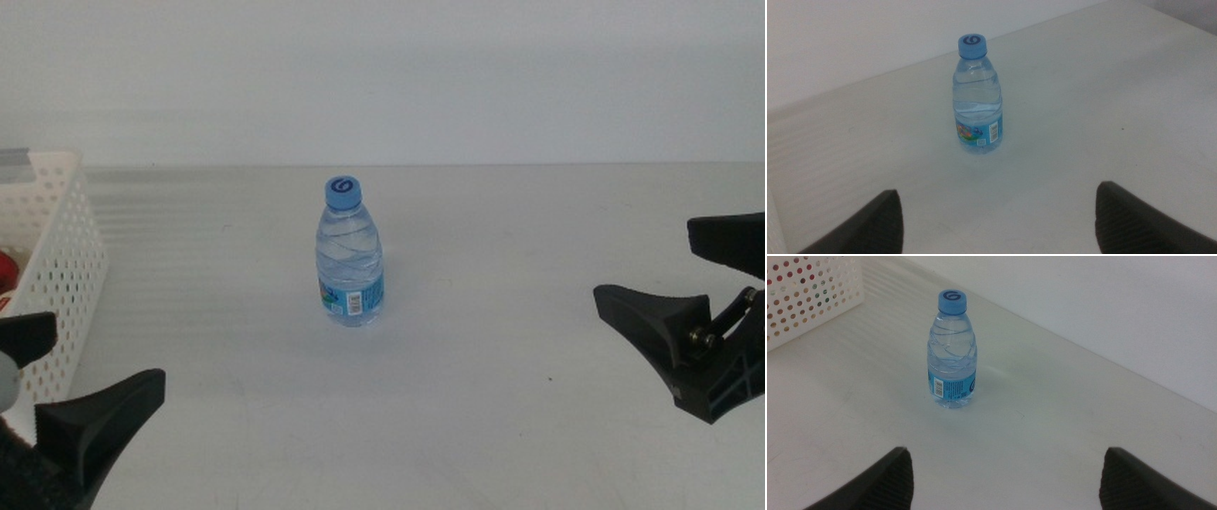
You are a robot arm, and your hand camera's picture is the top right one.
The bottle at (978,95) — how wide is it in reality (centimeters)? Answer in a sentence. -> The physical width of the bottle at (978,95) comes out to 6.1 centimeters.
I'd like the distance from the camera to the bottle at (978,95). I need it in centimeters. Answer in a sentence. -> The bottle at (978,95) has a depth from the camera of 38.6 centimeters.
